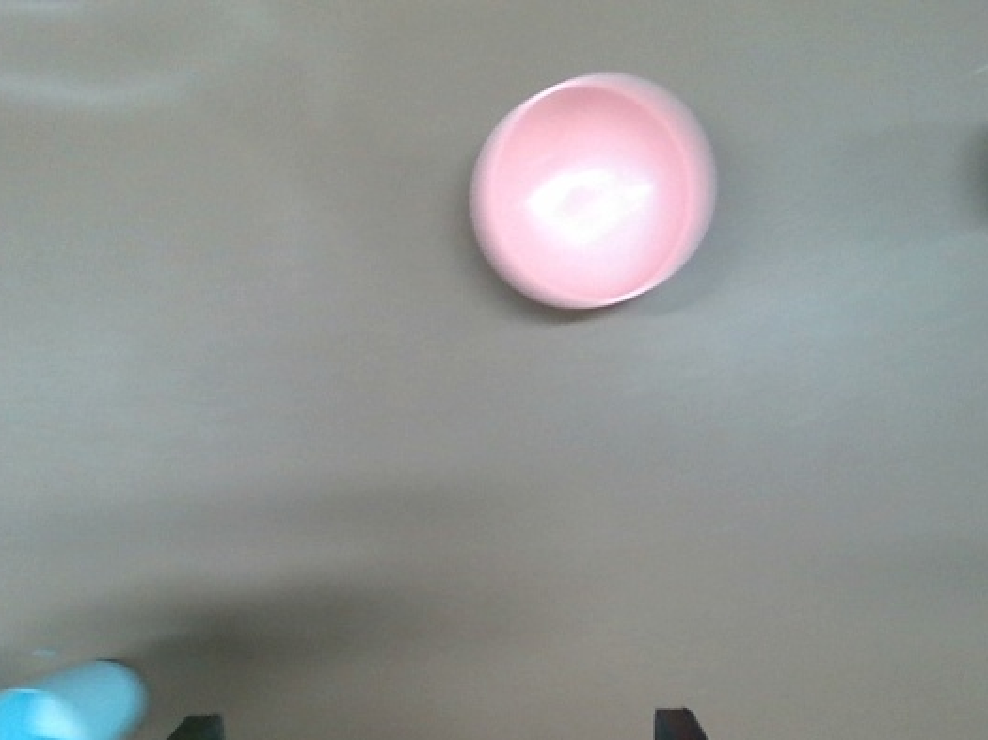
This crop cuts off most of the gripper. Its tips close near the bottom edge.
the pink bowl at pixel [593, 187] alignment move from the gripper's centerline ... Right: 79 mm, up: 195 mm
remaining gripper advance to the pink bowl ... 329 mm
